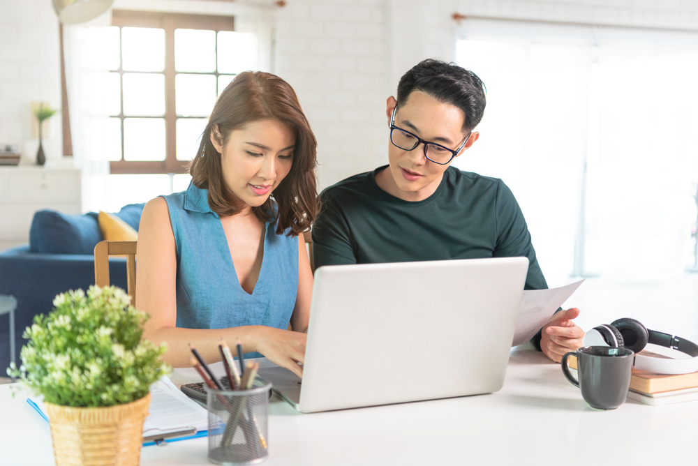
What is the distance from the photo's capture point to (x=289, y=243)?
151cm

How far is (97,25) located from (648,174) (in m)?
4.69

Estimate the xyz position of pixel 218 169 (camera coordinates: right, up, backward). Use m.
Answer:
(-0.29, 0.14, -1.39)

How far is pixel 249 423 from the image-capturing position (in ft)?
2.46

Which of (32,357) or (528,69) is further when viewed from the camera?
(528,69)

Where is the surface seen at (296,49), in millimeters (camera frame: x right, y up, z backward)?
(-400, 1397, -4727)

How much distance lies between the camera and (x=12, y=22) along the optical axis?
4363mm

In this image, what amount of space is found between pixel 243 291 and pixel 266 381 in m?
0.37

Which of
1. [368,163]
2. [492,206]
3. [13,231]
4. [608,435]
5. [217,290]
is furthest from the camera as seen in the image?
[368,163]

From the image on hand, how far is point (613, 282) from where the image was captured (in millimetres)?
5504

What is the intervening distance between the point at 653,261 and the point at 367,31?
3.27 metres

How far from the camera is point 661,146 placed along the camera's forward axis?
5527 millimetres

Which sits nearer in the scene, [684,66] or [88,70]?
[88,70]

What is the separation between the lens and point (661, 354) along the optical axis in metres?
1.18

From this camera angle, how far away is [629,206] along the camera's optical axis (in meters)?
5.53

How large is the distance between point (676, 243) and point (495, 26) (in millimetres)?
2555

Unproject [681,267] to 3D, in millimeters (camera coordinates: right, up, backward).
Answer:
(3013, -313, -5637)

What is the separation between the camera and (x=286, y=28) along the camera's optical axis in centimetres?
470

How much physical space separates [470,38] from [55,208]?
3.43m

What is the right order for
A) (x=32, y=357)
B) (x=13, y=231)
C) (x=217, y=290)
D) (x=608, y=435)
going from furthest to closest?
1. (x=13, y=231)
2. (x=217, y=290)
3. (x=608, y=435)
4. (x=32, y=357)

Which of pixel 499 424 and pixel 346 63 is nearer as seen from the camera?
pixel 499 424

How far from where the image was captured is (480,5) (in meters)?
5.10

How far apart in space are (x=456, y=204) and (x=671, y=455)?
0.95 meters
